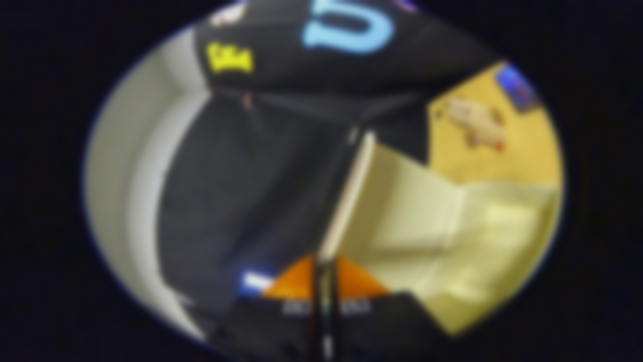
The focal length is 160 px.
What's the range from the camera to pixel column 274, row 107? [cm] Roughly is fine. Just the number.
93
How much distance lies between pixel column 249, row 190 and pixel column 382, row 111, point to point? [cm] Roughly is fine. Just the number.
86
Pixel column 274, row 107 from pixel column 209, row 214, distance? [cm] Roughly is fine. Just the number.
88
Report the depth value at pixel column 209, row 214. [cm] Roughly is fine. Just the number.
79
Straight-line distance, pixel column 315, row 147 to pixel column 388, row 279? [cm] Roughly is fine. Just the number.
83
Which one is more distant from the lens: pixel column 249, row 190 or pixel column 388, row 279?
pixel column 249, row 190
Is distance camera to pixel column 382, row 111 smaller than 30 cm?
no
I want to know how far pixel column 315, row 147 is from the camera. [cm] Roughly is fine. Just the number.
88
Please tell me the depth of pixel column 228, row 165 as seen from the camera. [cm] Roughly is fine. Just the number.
86
